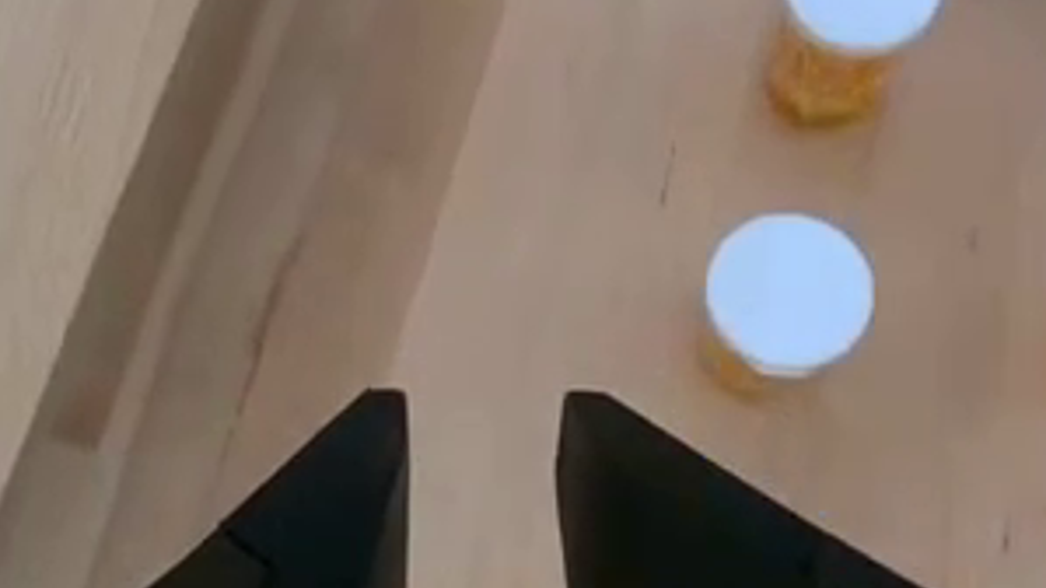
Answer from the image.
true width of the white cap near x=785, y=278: 4.6 cm
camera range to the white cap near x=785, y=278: 31.9 cm
